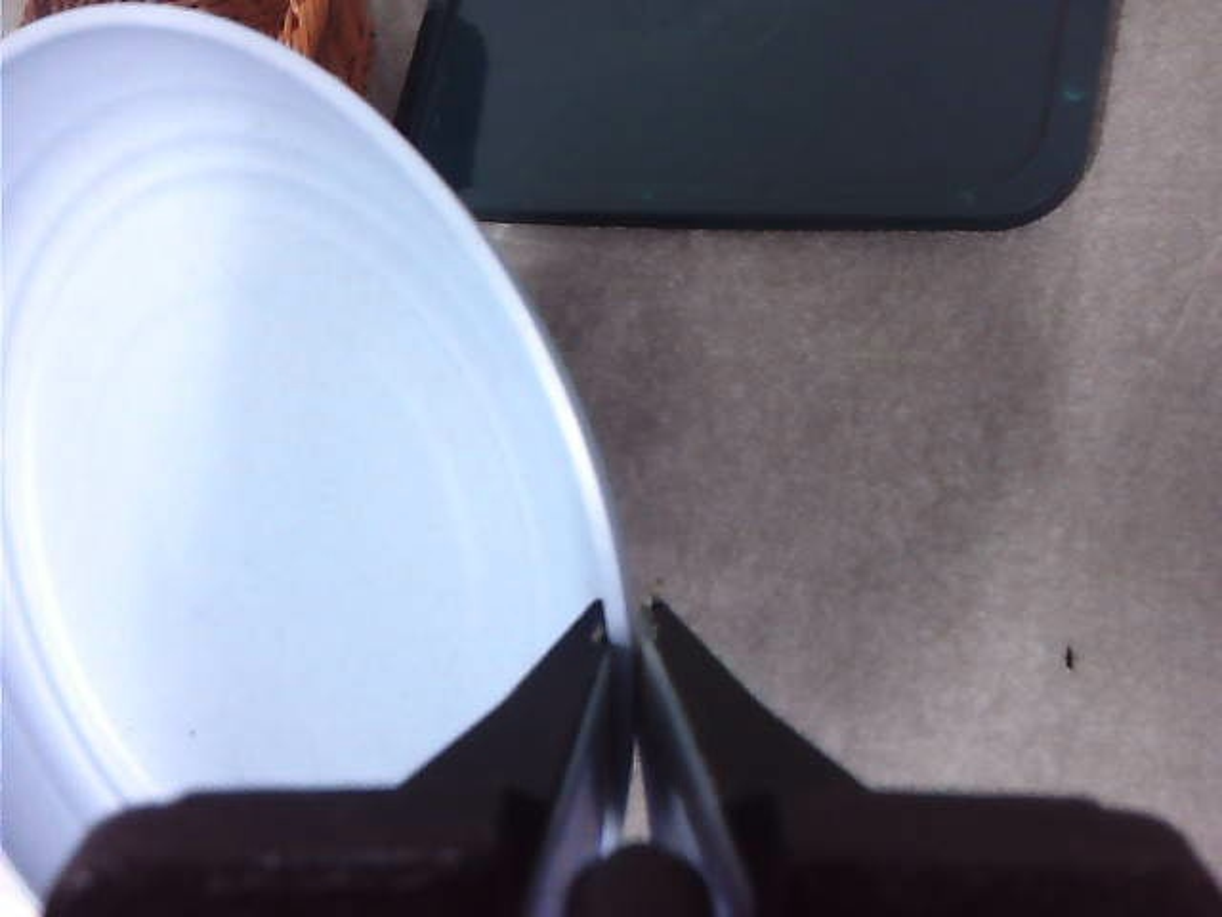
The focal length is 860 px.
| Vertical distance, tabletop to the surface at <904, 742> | 0.0 centimetres |
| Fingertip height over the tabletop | 14.6 centimetres |
